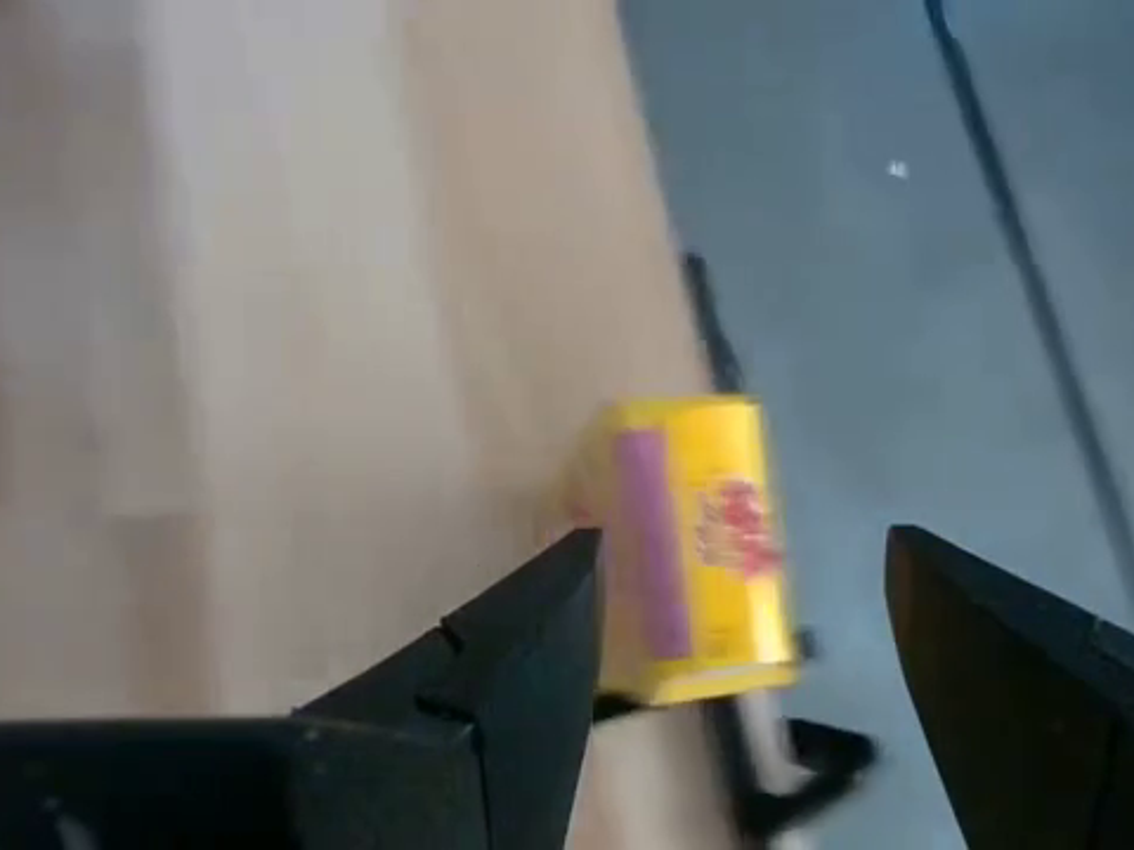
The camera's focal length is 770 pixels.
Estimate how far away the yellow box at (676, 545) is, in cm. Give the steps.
Real size ≈ 7.4 cm
Edge pixels: (652, 400), (701, 696)
Size in pixels = √((701 − 652)² + (696 − 400)²) = 300 px
Distance from the camera = focal length × real size / size in pixels = 770 × 7.4 / 300 = 19.0 cm
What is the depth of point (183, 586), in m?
0.381
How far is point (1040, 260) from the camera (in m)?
1.835
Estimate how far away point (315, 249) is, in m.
0.330
